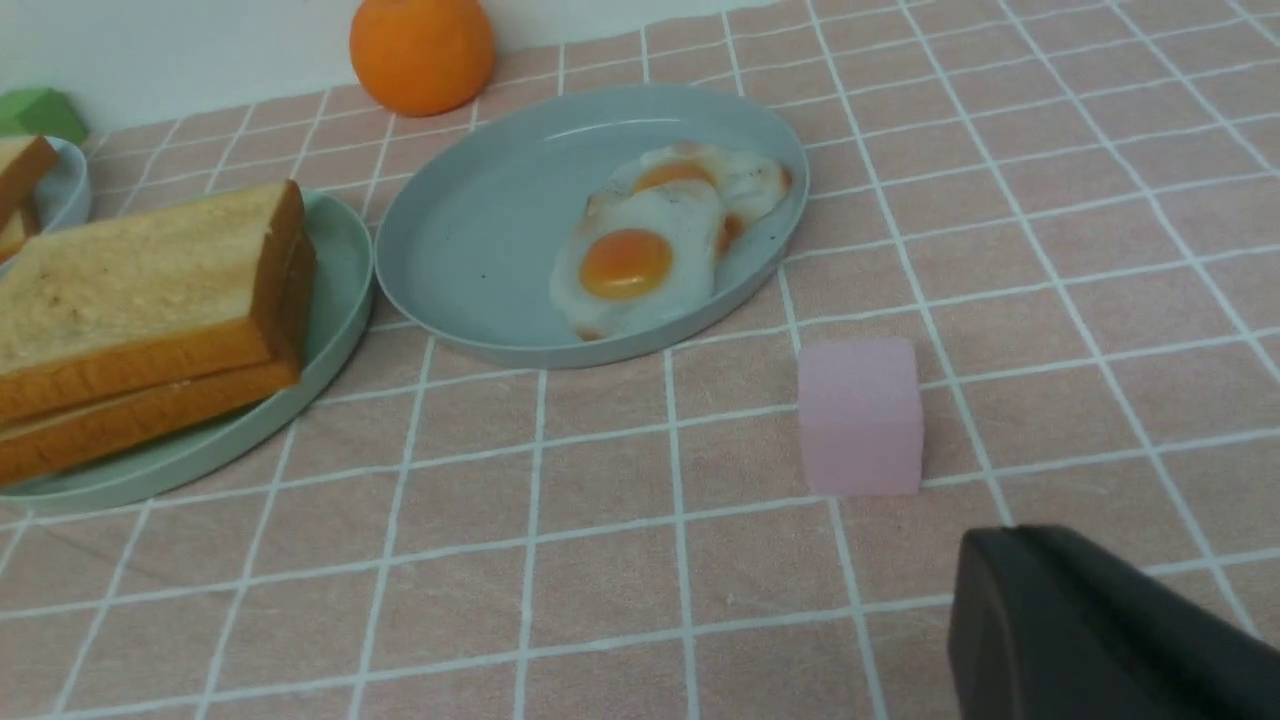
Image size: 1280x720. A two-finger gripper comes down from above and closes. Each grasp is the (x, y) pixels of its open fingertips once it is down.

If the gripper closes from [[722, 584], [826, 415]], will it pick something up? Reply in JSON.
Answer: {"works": false, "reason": "finger_hits_object"}

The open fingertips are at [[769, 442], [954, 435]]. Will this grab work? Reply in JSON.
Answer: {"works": true}

